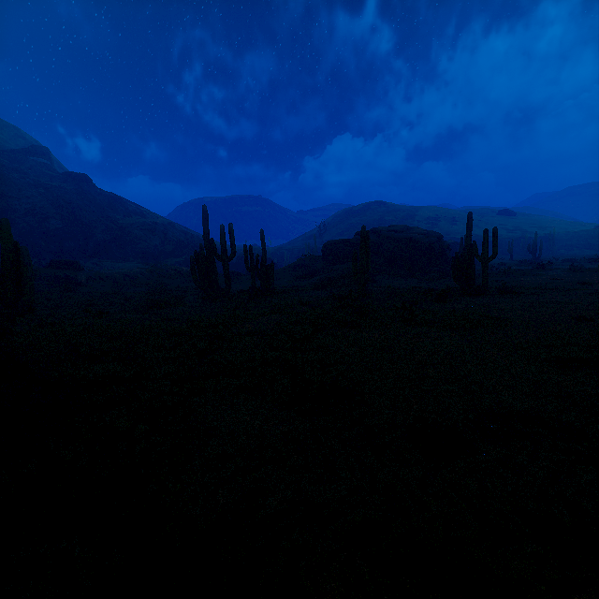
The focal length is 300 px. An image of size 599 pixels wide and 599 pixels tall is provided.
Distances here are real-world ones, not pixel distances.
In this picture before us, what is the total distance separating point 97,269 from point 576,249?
81420 millimetres

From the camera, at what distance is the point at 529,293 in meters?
13.7

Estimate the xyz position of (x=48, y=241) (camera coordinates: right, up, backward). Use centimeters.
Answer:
(-3052, 710, -3638)

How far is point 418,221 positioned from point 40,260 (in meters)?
77.0

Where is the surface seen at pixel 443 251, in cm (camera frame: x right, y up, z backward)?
(1279, 429, -2667)

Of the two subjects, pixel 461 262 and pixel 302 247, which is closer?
pixel 461 262

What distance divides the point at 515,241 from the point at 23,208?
84625 mm

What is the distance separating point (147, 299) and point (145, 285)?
39.5ft

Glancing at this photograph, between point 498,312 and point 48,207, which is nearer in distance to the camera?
point 498,312

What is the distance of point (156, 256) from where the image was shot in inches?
1720

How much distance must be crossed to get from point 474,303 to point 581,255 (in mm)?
53688

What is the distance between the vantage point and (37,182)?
4459cm

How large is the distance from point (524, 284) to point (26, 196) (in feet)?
183

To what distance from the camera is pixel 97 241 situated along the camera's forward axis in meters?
40.4

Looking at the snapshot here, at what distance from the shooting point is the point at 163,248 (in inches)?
1764

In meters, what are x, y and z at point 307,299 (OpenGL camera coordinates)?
(0.38, -0.02, -14.34)

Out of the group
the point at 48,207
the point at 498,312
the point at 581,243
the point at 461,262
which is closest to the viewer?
the point at 498,312

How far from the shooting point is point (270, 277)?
1742 cm

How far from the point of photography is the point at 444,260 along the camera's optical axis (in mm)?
26375

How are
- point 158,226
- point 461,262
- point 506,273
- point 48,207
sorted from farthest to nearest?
point 158,226, point 48,207, point 506,273, point 461,262

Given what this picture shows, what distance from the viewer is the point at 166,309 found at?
1476 centimetres

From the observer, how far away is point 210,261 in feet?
60.6

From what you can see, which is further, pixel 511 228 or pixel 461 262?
pixel 511 228
